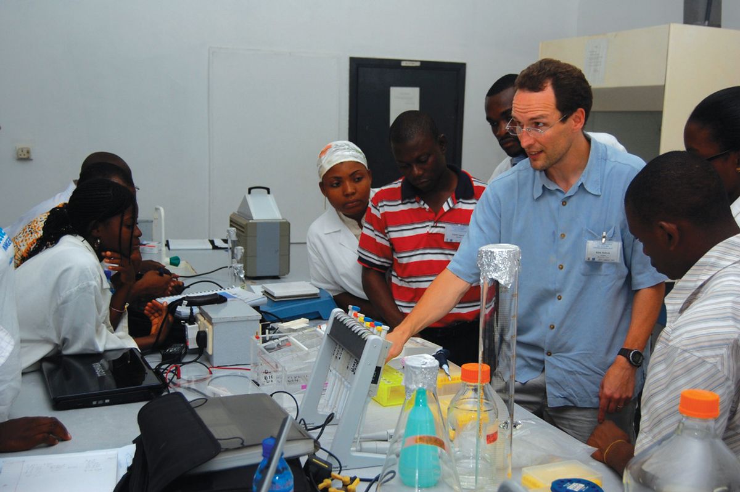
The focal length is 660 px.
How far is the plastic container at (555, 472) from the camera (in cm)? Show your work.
Endpoints: (520, 482), (600, 473)
Real size ≈ 15.1 cm
Apparent size = √((600 − 520)² + (482 − 473)²) = 81 px
Depth = focal length × real size / apparent size = 660 × 15.1 / 81 = 123.0 cm
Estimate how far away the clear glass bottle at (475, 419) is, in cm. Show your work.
Endpoints: (476, 362), (476, 491)
Real size ≈ 24.1 cm
Apparent size = 491 − 362 = 129 px
Depth = focal length × real size / apparent size = 660 × 24.1 / 129 = 123.3 cm
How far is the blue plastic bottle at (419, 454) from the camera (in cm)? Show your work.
Endpoints: (419, 388), (419, 488)
Real size ≈ 16.5 cm
Apparent size = 488 − 388 = 100 px
Depth = focal length × real size / apparent size = 660 × 16.5 / 100 = 108.9 cm
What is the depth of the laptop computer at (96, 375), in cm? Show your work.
Endpoints: (45, 389), (163, 378)
Real size ≈ 31.8 cm
Apparent size = √((163 − 45)² + (389 − 378)²) = 119 px
Depth = focal length × real size / apparent size = 660 × 31.8 / 119 = 176.4 cm
